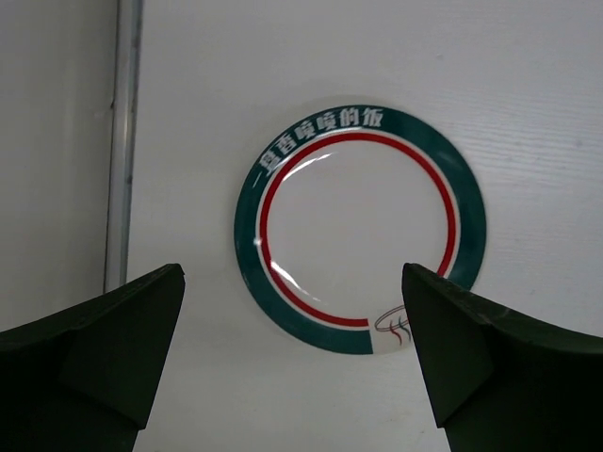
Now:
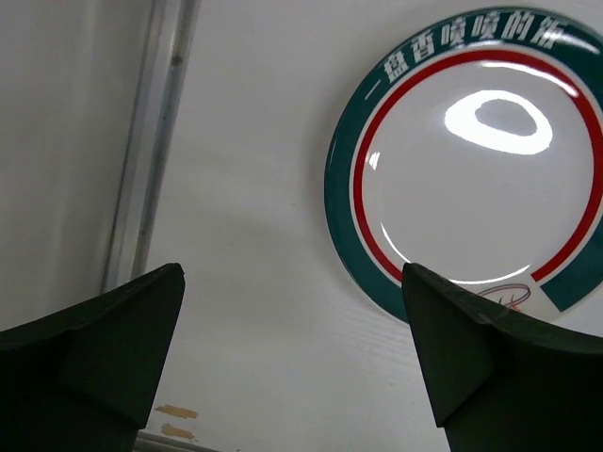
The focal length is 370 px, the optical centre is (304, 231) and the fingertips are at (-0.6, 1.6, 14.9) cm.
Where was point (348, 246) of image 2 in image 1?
[265, 295]
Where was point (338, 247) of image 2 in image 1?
[256, 296]
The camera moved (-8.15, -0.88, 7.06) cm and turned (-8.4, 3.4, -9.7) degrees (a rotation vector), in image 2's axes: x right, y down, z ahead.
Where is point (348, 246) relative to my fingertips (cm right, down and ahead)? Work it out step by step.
Match in image 1: (265, 295)
Lens distortion: small
Without the rotation = (265, 295) rotated by (8.4, -3.4, 9.7) degrees = (238, 231)
Parallax in x = 238 - 348 = -110 px
Pixels from centre = 238 - 304 = -66 px
Depth = (focal length · move right - pixels from centre · move ahead) / parallax = (370 · (-8.15) - (-66) · 7.06) / (-110) = (-3015.5 - (-465.96)) / (-110) = -2549.54 / (-110) = 23.2 cm
Right of the camera = (x - centre x) · depth / focal length = (348 - 304) · 23.2 / 370 = 2.8 cm
Down from the camera = (y - centre y) · depth / focal length = (246 - 231) · 23.2 / 370 = 0.9 cm
Offset = (right, down, depth) - fingertips = (2.8, 0.9, 23.2) - (-0.6, 1.6, 14.9) = (3.4, -0.7, 8.3) cm
Between the fingers? no
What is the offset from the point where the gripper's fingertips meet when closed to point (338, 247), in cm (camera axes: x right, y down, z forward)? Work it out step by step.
Match in image 1: (256, 296)
Lens distortion: small
Without the rotation = (256, 296) rotated by (8.4, -3.4, 9.7) degrees = (229, 231)
Parallax in x = 229 - 338 = -109 px
Pixels from centre = 229 - 304 = -75 px
Depth = (focal length · move right - pixels from centre · move ahead) / parallax = (370 · (-8.15) - (-75) · 7.06) / (-109) = (-3015.5 - (-529.5)) / (-109) = -2486 / (-109) = 22.8 cm
Right of the camera = (x - centre x) · depth / focal length = (338 - 304) · 22.8 / 370 = 2.1 cm
Down from the camera = (y - centre y) · depth / focal length = (247 - 231) · 22.8 / 370 = 1.0 cm
Offset = (right, down, depth) - fingertips = (2.1, 1.0, 22.8) - (-0.6, 1.6, 14.9) = (2.7, -0.6, 7.9) cm
Between the fingers? no
